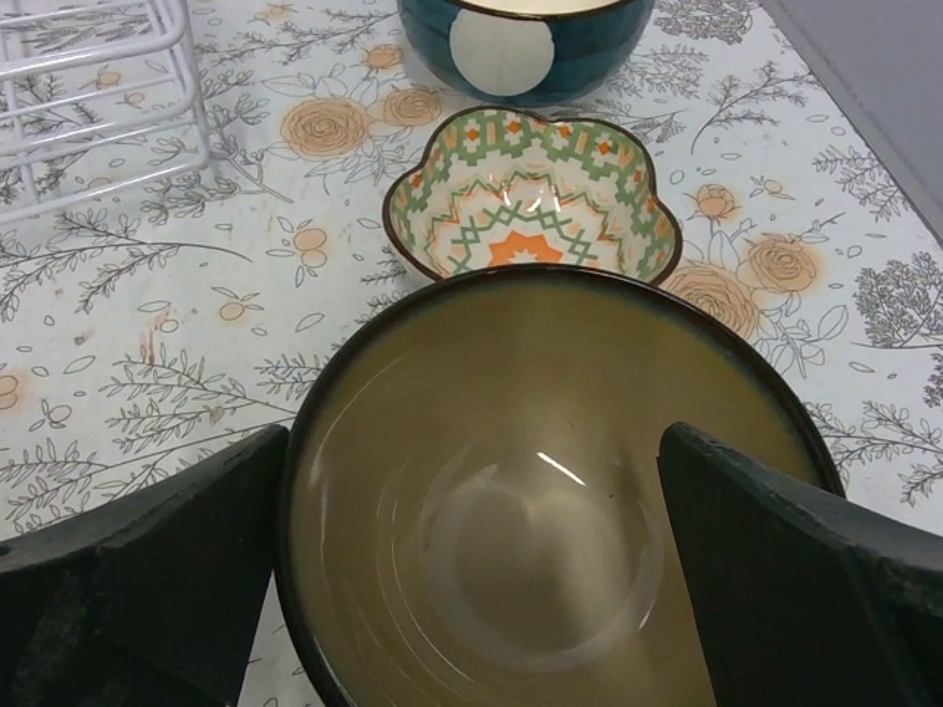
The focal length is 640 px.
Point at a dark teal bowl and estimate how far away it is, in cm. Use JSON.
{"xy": [522, 59], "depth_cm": 24.3}
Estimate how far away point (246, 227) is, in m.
0.254
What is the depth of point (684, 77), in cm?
31.4
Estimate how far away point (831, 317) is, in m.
0.245
